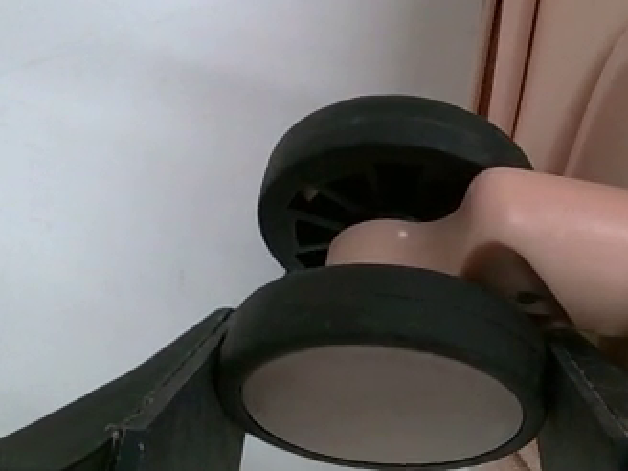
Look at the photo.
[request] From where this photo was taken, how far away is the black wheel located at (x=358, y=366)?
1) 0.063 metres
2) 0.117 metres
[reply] 2
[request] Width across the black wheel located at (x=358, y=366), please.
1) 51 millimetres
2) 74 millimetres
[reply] 1
